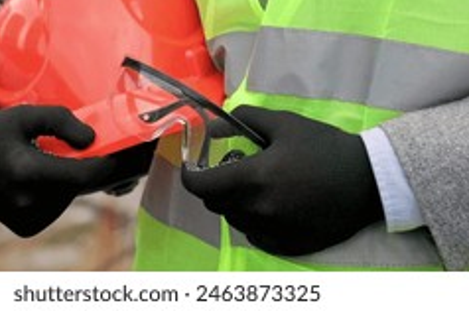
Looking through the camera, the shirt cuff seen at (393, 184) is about 173 cm away.
